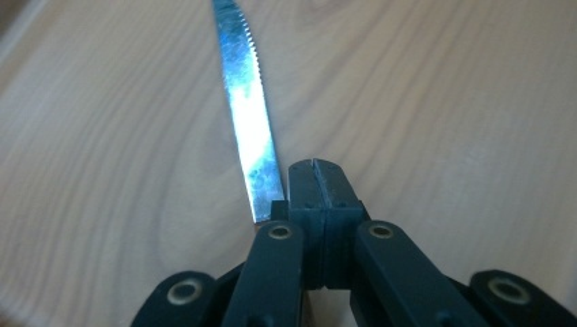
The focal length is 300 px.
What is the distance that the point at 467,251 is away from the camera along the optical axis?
112mm

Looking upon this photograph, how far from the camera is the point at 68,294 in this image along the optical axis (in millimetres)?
112

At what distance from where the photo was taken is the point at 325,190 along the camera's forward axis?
0.082m

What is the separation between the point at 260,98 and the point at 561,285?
135 millimetres

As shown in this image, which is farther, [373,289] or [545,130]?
[545,130]

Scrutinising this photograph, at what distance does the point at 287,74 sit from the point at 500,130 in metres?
0.090

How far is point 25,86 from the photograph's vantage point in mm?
128

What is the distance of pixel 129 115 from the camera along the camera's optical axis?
0.408ft

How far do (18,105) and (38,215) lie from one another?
50mm

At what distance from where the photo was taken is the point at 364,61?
0.127 meters

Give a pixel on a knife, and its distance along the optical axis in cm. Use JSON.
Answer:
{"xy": [246, 116], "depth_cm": 12.2}

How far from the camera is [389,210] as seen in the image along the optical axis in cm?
11.5

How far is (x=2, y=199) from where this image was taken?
4.67 inches

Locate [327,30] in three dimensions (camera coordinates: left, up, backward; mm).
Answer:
(-17, 59, -130)

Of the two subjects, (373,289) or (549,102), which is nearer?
(373,289)

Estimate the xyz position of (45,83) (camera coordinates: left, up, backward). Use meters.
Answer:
(0.106, 0.035, -0.128)

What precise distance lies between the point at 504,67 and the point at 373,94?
0.189 ft

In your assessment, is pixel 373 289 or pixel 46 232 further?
pixel 46 232
